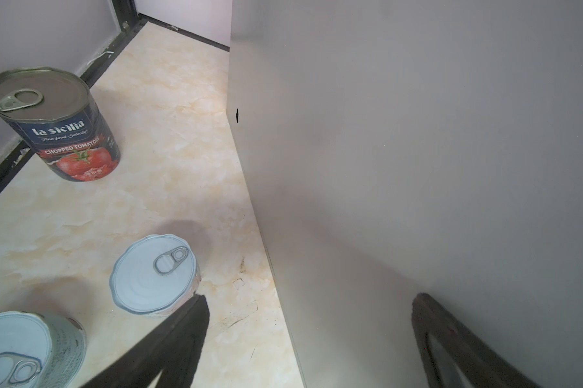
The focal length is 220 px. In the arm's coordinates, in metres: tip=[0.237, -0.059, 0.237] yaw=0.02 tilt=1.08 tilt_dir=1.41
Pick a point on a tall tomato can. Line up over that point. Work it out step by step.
Tall tomato can: pixel (61, 128)
Where the gripper would land: (248, 327)
Gap right in the picture ≈ -0.223 m
Gap up in the picture ≈ 0.161 m
Picture right, in the arm's axes = (cos(yaw), sin(yaw)) = (cos(0.02), sin(0.02)) = (1.000, 0.020)
Picture up, in the arm's axes = (-sin(yaw), cos(yaw)) = (-0.020, 1.000)
Move = gap right × picture right + gap up × picture up = -0.223 × (1.000, 0.020) + 0.161 × (-0.020, 1.000) = (-0.226, 0.157) m
Goal = tip + move = (0.237, -0.059) + (-0.226, 0.157) = (0.011, 0.098) m
Length of the move = √((-0.226)² + 0.157²) = 0.275 m
Lined up already (within 0.02 m)? 0.275 ≥ 0.02, so no
